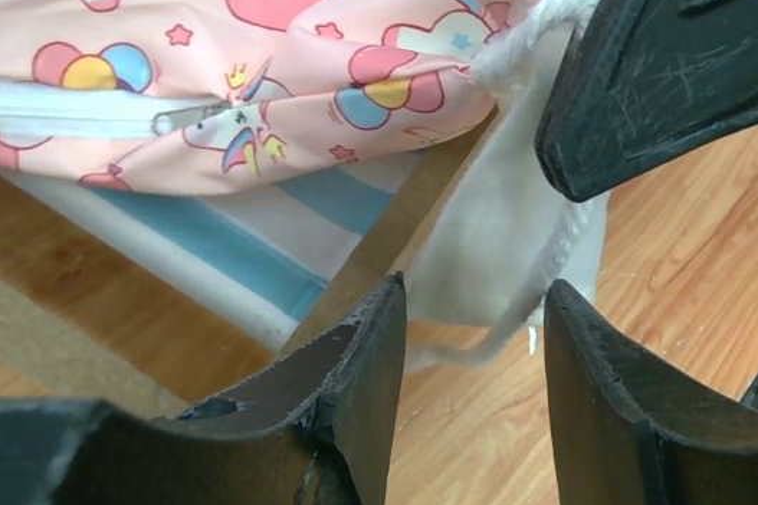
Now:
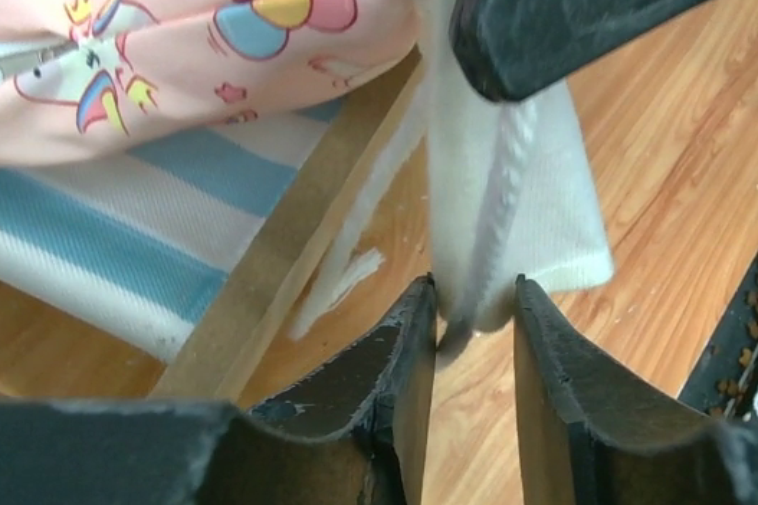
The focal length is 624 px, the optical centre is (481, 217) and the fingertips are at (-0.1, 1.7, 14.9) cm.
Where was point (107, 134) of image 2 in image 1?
[244, 175]
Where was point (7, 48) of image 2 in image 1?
[179, 104]
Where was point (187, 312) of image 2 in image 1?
[290, 310]
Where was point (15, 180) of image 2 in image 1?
[174, 201]
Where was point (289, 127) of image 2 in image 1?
[387, 165]
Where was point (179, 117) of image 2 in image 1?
[300, 166]
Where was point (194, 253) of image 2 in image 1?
[301, 262]
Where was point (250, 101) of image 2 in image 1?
[356, 156]
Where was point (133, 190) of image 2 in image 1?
[261, 210]
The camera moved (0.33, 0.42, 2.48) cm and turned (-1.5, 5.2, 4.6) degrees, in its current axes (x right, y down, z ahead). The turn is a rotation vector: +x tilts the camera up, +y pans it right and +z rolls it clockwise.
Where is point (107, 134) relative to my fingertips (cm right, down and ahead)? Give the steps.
In image 1: (244, 175)
Lens distortion: small
Corrected for the turn = (244, 175) rotated by (1.5, -5.2, -4.6) degrees = (173, 179)
Parallax in x = 173 - 107 = 66 px
Pixels from centre = 173 - 481 = -308 px
Depth = (focal length * move right - pixels from centre * move ahead) / parallax = (624 * 0.33 - (-308) * 2.48) / 66 = (205.92 - (-763.84)) / 66 = 969.76 / 66 = 14.7 cm
Right of the camera = (x - centre x) * depth / focal length = (107 - 481) * 14.7 / 624 = -8.8 cm
Down from the camera = (y - centre y) * depth / focal length = (134 - 217) * 14.7 / 624 = -2.0 cm
Offset = (right, down, depth) - fingertips = (-8.8, -2.0, 14.7) - (-0.1, 1.7, 14.9) = (-8.7, -3.7, -0.2) cm
Is that point where the fingertips would close? no
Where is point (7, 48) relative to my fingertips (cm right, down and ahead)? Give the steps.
In image 1: (179, 104)
Lens distortion: small
Corrected for the turn = (179, 104) rotated by (1.5, -5.2, -4.6) degrees = (95, 109)
Parallax in x = 95 - 7 = 88 px
Pixels from centre = 95 - 481 = -386 px
Depth = (focal length * move right - pixels from centre * move ahead) / parallax = (624 * 0.33 - (-386) * 2.48) / 88 = (205.92 - (-957.28)) / 88 = 1163.2 / 88 = 13.2 cm
Right of the camera: about -10.2 cm
Down from the camera: about -3.6 cm
Offset = (right, down, depth) - fingertips = (-10.2, -3.6, 13.2) - (-0.1, 1.7, 14.9) = (-10.1, -5.3, -1.7) cm
Is that point where the fingertips would close? no
